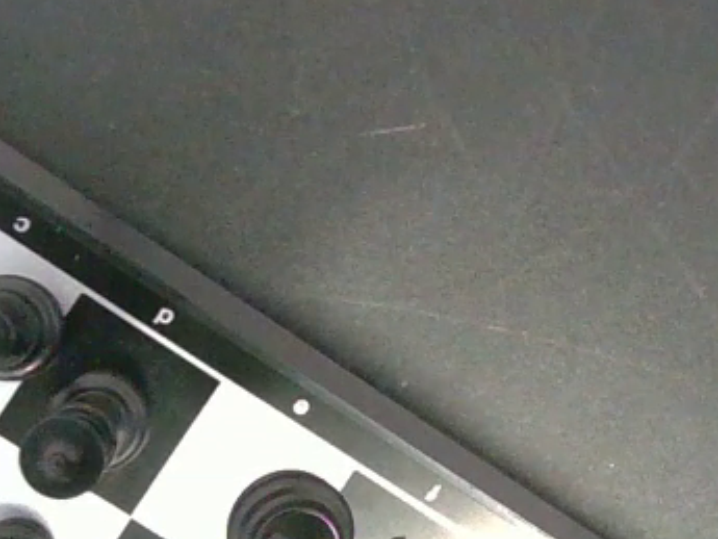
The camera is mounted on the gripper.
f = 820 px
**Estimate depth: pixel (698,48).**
18.9 cm

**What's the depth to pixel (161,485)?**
15.5 cm

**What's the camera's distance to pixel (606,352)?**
18.6 cm

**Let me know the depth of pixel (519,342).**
18.3 cm

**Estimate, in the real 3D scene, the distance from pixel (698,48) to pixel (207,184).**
11.5 cm

